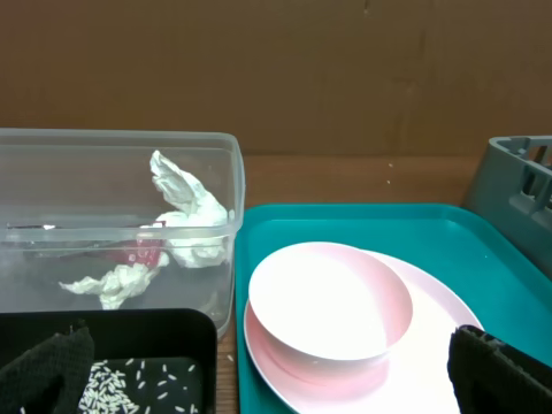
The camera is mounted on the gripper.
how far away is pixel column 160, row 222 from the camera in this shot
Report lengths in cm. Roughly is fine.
The camera is 39 centimetres from pixel column 160, row 222.
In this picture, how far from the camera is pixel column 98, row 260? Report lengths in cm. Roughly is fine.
Around 28 centimetres.
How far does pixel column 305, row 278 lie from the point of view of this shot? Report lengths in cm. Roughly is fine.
31 centimetres, roughly.
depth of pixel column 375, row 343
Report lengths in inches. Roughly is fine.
I'd say 12 inches.
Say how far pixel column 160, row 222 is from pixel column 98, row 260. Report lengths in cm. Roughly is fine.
11 centimetres
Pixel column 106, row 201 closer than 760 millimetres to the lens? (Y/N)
Y
